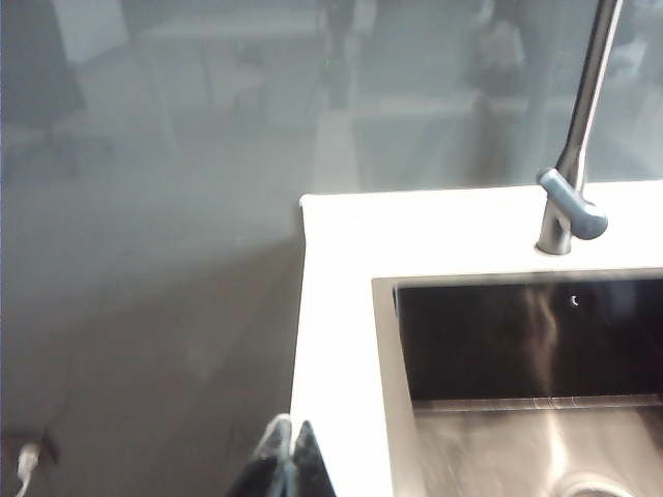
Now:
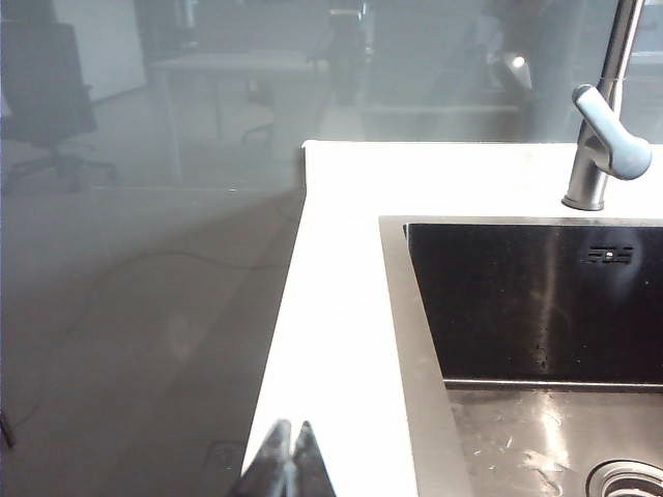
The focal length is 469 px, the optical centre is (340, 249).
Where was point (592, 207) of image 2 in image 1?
[560, 251]
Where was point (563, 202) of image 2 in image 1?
[535, 246]
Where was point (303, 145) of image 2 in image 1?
[300, 202]
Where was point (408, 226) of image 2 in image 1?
[397, 286]
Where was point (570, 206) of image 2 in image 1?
[541, 250]
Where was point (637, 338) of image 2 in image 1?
[601, 363]
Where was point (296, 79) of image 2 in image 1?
[291, 144]
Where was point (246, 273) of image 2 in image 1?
[256, 308]
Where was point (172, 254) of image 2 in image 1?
[189, 295]
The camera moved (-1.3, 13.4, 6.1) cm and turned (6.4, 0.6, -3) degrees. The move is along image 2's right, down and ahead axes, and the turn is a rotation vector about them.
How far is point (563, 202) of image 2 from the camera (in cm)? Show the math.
In image 1: (535, 246)
Lens distortion: small
Without the rotation = (535, 246) rotated by (-6.4, -0.6, 3) degrees = (529, 309)
Shift in y = 309 - 202 = 107 px
Pixels from centre = 309 - 249 = 60 px
Depth = (focal length * move down - pixels from centre * move ahead) / shift = (469 * 13.4 - 60 * 6.1) / 107 = (6284.6 - 366) / 107 = 5918.6 / 107 = 55.3 cm
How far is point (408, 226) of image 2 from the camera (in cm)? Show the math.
In image 1: (397, 286)
Lens distortion: small
Without the rotation = (397, 286) rotated by (-6.4, -0.6, 3) degrees = (389, 342)
Shift in y = 342 - 226 = 116 px
Pixels from centre = 342 - 249 = 93 px
Depth = (focal length * move down - pixels from centre * move ahead) / shift = (469 * 13.4 - 93 * 6.1) / 116 = (6284.6 - 567.3) / 116 = 5717.3 / 116 = 49.3 cm
